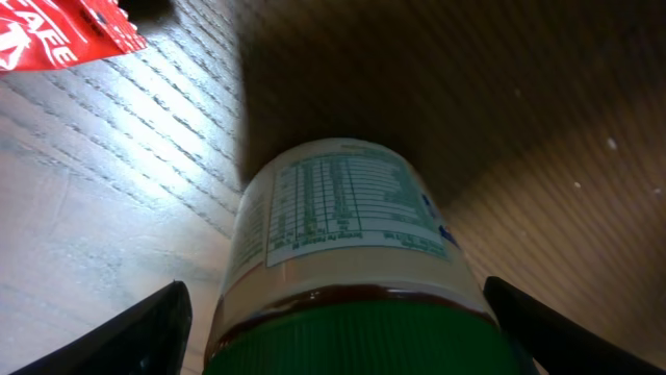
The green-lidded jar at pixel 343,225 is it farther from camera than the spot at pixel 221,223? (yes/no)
no

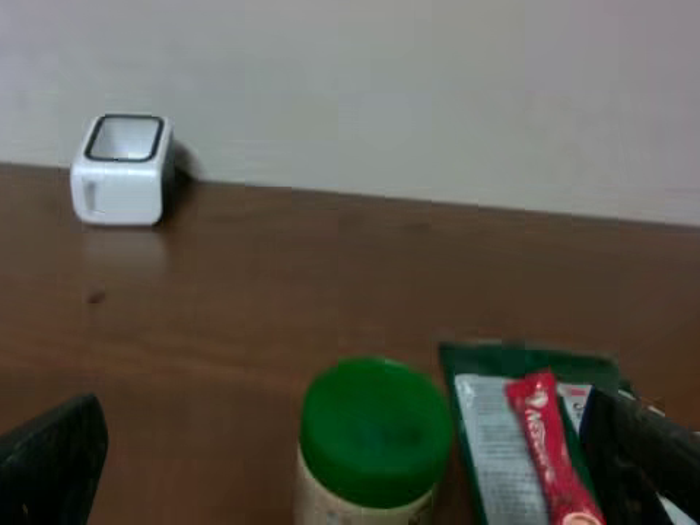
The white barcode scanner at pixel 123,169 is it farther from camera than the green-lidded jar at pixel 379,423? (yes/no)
yes

